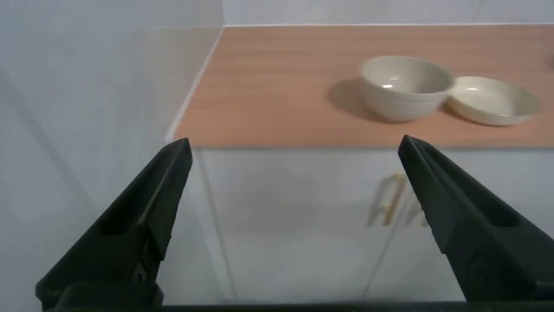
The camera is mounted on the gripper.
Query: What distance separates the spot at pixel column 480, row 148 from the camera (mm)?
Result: 421 mm.
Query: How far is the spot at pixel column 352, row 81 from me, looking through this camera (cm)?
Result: 48.8 cm.
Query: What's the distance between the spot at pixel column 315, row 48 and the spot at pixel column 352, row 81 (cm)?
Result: 15.1 cm.
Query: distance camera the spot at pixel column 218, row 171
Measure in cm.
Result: 44.9 cm.
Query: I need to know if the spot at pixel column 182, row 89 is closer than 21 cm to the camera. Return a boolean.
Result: False
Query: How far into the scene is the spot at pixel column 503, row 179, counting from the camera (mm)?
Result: 469 mm.
